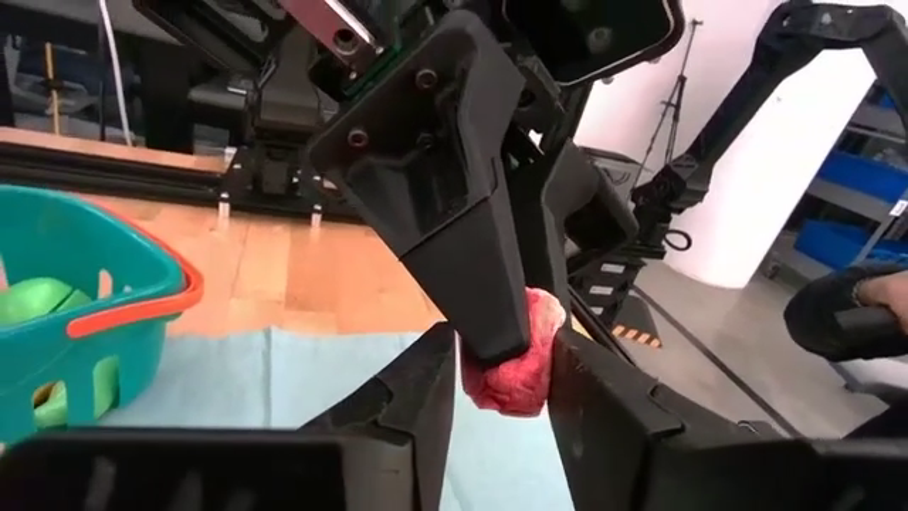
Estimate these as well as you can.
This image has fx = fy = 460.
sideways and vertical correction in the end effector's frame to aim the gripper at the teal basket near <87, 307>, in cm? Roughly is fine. Aligning the claw with the teal basket near <87, 307> in the tool frame takes 19 cm left and 4 cm down.
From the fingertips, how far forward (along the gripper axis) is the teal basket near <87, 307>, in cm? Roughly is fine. Still 10 cm.
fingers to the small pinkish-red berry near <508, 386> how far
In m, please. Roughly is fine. The small pinkish-red berry near <508, 386> is 0.01 m away.
